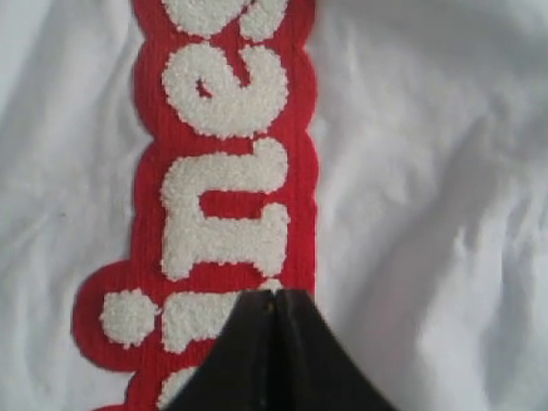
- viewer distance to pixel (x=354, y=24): 21.8 centimetres
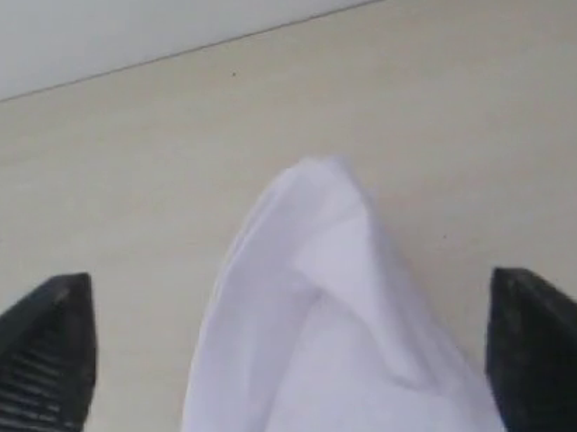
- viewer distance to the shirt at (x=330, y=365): 24.4 centimetres
